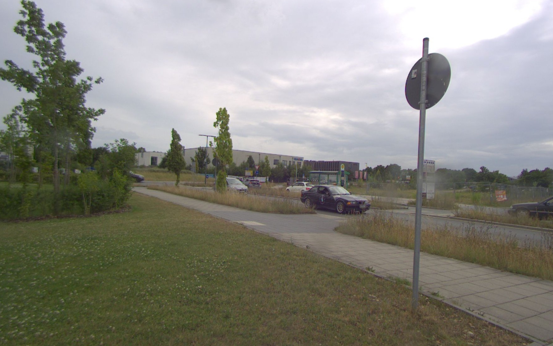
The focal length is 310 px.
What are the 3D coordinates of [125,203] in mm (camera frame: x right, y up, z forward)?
(-6238, -1227, 12910)

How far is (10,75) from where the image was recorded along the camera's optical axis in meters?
9.50

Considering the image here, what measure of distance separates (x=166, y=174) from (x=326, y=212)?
4580cm

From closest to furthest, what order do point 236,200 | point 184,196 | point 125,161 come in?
point 125,161 < point 236,200 < point 184,196

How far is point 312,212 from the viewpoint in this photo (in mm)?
14307

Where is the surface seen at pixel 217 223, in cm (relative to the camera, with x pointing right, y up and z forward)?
(-163, -133, 855)

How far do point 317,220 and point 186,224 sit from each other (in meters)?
5.05

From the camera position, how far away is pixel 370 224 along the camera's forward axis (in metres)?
8.97

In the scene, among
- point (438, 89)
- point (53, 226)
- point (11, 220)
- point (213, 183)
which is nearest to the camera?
point (438, 89)

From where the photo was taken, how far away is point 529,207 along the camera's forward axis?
1461 cm

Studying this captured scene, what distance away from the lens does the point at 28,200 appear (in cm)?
870

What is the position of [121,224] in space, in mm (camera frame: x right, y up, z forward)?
(-3791, -1215, 7695)

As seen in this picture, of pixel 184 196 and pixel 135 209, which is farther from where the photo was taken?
pixel 184 196

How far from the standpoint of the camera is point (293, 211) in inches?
557

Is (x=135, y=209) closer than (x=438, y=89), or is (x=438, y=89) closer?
(x=438, y=89)

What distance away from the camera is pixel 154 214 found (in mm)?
9705

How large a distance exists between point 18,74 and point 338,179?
26427 millimetres

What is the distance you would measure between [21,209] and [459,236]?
1182 cm

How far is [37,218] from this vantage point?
8227 mm

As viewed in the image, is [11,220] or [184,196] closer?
[11,220]

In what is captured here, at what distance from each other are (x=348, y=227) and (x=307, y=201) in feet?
18.8

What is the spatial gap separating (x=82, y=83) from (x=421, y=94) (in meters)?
10.7

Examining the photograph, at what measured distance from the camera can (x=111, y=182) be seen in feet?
35.4
